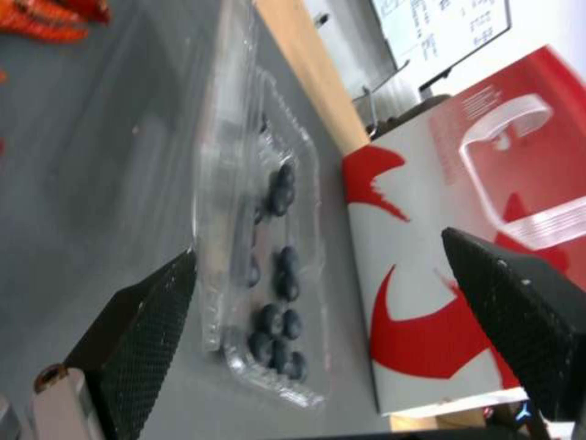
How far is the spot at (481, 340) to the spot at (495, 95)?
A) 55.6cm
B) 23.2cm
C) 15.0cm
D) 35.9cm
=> B
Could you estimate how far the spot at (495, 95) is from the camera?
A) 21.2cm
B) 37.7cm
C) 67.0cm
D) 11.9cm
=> B
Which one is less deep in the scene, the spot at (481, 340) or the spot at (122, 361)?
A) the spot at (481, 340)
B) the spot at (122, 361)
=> B
